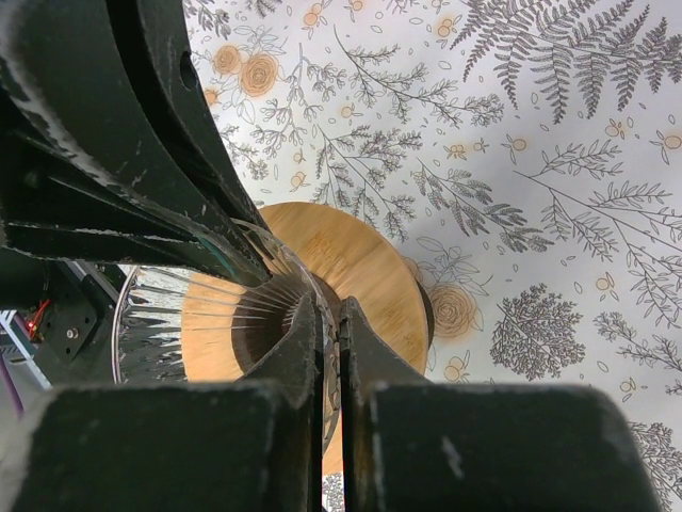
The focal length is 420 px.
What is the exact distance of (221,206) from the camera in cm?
12.4

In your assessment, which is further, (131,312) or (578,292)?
(578,292)

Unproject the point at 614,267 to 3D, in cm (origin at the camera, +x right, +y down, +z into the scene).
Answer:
(17.6, 0.6, 26.4)

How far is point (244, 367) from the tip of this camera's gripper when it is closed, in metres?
0.07

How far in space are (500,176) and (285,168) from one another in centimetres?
17.3

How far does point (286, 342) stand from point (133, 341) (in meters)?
0.13

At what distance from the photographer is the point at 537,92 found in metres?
0.29

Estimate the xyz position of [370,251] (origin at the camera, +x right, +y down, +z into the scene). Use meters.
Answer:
(0.013, -0.003, 0.173)

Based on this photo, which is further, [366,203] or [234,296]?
[366,203]

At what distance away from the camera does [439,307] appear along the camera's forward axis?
302 mm

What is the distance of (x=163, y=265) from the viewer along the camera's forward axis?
14.3 centimetres

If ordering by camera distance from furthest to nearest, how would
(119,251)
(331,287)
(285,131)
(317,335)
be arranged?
(285,131)
(331,287)
(119,251)
(317,335)

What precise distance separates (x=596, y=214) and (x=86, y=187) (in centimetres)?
28.4

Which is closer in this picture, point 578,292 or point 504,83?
point 578,292

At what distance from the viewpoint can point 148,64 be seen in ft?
0.27

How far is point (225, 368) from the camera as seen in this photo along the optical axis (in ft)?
0.64

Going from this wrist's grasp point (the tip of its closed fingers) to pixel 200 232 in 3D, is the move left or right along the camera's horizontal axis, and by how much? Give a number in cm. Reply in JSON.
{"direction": "left", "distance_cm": 3.6}

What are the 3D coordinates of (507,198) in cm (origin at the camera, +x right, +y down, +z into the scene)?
(11.8, -4.1, 29.0)

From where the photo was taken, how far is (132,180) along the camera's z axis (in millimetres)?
84

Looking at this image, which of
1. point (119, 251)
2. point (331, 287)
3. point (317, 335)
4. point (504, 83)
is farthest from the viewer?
point (504, 83)

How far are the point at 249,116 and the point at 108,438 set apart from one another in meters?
0.37

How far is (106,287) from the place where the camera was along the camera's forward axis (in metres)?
0.42

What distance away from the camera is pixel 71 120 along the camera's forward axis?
0.06m

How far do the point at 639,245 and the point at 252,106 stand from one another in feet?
1.04

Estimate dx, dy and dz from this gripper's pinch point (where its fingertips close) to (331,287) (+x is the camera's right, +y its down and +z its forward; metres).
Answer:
(-0.001, -0.005, 0.028)

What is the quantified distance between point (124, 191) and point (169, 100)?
0.076 ft

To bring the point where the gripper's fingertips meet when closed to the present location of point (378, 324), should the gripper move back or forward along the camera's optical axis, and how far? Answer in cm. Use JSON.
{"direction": "forward", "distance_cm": 2.0}
